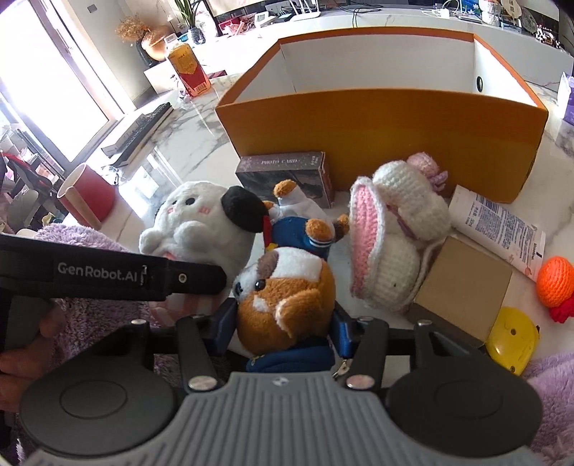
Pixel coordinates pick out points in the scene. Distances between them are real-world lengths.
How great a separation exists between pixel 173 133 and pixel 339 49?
36.2 cm

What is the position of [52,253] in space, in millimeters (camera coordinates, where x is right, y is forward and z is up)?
(-87, 74, -4)

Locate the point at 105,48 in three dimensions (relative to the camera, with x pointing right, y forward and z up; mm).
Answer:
(-1703, 1627, 1849)

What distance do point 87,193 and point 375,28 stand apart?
1.653 ft

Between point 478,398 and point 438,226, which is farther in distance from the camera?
point 438,226

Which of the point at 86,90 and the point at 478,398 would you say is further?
the point at 86,90

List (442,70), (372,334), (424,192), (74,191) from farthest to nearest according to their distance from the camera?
1. (74,191)
2. (442,70)
3. (424,192)
4. (372,334)

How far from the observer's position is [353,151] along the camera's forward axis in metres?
0.221

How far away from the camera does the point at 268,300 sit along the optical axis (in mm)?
115

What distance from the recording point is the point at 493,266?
0.466 ft

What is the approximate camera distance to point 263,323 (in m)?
0.111

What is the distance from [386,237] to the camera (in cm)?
16.5

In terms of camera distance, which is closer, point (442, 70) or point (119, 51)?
point (442, 70)

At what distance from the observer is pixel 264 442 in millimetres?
39

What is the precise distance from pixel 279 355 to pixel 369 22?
5.747ft

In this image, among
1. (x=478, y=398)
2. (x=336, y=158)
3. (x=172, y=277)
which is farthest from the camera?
(x=336, y=158)

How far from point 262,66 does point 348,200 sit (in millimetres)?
208

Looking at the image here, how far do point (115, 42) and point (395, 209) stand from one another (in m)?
2.958

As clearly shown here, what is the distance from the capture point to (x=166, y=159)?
0.434m

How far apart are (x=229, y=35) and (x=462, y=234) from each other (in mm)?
2074

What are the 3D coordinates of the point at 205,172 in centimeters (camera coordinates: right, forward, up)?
(-11.2, 36.7, 10.0)

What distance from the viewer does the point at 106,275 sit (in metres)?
0.095

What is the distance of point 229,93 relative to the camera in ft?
0.793
